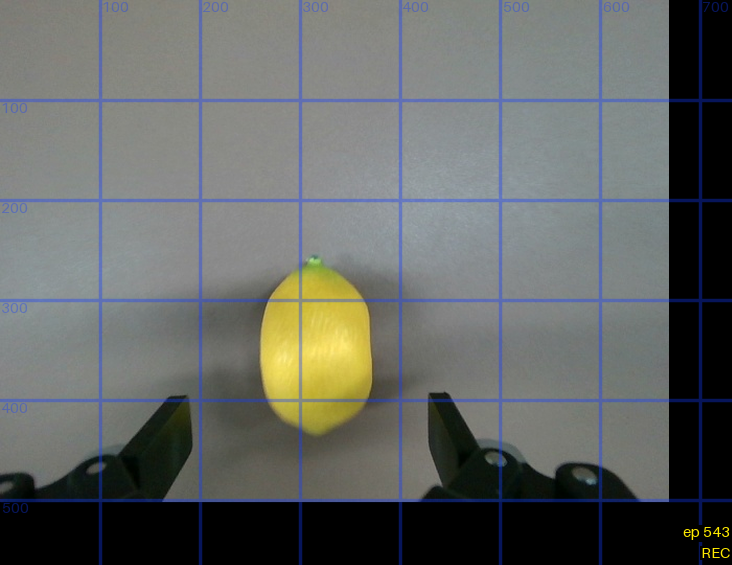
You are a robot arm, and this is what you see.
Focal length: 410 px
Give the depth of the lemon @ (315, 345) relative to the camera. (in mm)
199
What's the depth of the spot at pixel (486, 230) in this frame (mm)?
239
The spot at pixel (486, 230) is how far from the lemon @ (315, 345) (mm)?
122
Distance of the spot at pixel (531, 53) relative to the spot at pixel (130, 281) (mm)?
282
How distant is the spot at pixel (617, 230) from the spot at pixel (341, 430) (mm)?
202
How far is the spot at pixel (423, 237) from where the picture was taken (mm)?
242
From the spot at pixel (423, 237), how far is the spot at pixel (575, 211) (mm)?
89
